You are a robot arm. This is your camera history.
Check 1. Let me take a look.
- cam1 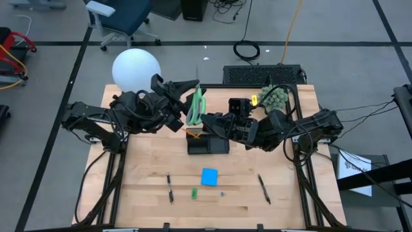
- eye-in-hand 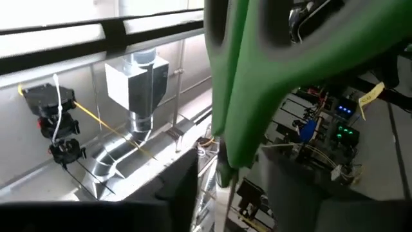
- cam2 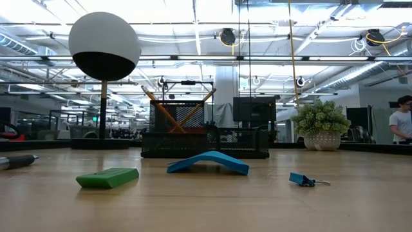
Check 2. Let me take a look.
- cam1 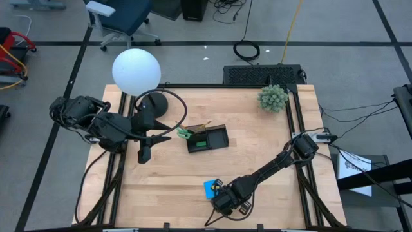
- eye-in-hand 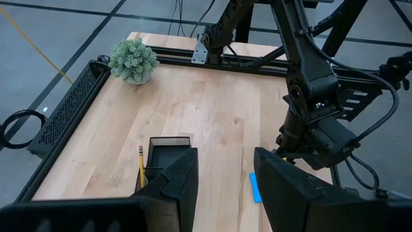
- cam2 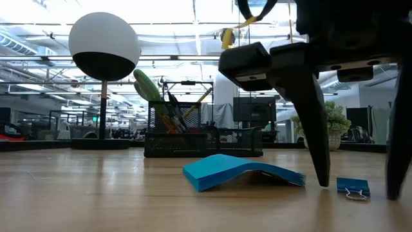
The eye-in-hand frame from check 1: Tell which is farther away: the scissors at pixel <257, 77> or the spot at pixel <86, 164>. The spot at pixel <86, 164>.
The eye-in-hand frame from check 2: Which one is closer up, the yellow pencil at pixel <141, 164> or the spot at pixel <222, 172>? The yellow pencil at pixel <141, 164>.
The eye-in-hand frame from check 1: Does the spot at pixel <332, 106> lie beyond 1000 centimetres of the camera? No.
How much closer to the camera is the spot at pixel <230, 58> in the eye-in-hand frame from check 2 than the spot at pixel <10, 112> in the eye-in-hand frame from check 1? 80 centimetres.
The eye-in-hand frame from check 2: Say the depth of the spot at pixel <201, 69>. Roughly 77 centimetres.
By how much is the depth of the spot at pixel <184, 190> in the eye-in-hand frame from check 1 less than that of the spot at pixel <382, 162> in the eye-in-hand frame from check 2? 141 centimetres.
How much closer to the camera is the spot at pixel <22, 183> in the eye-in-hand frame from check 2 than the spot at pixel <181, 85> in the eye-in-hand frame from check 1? 208 centimetres.
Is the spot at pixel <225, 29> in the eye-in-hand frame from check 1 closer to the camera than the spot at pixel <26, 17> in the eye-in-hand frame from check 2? Yes.
